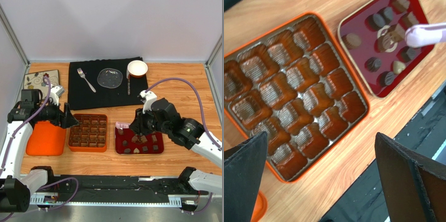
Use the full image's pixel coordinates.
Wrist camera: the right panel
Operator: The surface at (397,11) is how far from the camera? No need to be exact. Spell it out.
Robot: four hundred forty-five millimetres
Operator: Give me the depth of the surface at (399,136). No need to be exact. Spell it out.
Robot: four hundred forty-five millimetres
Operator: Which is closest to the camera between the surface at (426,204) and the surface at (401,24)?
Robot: the surface at (426,204)
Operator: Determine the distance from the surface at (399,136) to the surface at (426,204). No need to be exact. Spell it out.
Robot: three hundred eighty-three millimetres
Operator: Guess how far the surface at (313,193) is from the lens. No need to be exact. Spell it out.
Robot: three hundred forty-two millimetres
